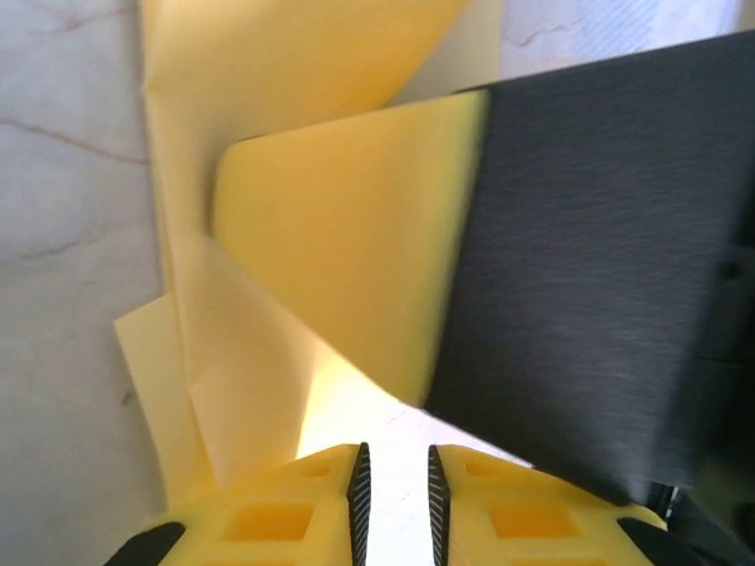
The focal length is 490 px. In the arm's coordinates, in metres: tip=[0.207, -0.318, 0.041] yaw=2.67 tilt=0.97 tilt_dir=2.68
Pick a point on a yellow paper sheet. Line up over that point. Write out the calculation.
Yellow paper sheet: pixel (263, 380)
Going straight down, the gripper lands at: (300, 418)
Gap right in the picture ≈ -0.009 m
Gap up in the picture ≈ 0.015 m
Picture right, in the arm's axes = (cos(yaw), sin(yaw)) = (cos(2.67), sin(2.67)) = (-0.891, 0.454)
Picture up, in the arm's axes = (-sin(yaw), cos(yaw)) = (-0.454, -0.891)
Move = gap right * picture right + gap up * picture up = -0.009 * (-0.891, 0.454) + 0.015 * (-0.454, -0.891) = (0.001, -0.017) m
New position = tip + move = (0.207, -0.318) + (0.001, -0.017) = (0.208, -0.335) m
Length of the move = sqrt(0.001^2 + (-0.017)^2) = 0.017 m
Already lined up (within 0.02 m)? 0.017 < 0.02, so yes
